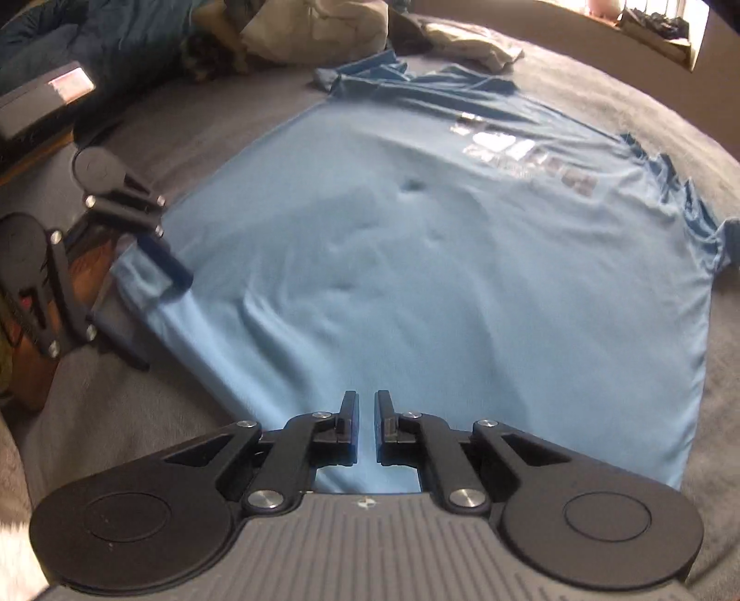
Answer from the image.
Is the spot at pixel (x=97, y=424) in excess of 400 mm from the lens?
no
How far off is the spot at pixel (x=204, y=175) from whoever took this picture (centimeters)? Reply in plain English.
The spot at pixel (x=204, y=175) is at a depth of 31.6 cm.
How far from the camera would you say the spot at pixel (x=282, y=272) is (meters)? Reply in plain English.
The spot at pixel (x=282, y=272) has a depth from the camera of 0.245 m.
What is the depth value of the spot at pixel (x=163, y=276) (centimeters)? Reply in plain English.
The distance between the lens and the spot at pixel (x=163, y=276) is 25.4 cm.
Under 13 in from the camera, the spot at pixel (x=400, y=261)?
yes
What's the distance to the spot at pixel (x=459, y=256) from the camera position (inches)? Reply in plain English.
The spot at pixel (x=459, y=256) has a depth from the camera of 9.5 in.
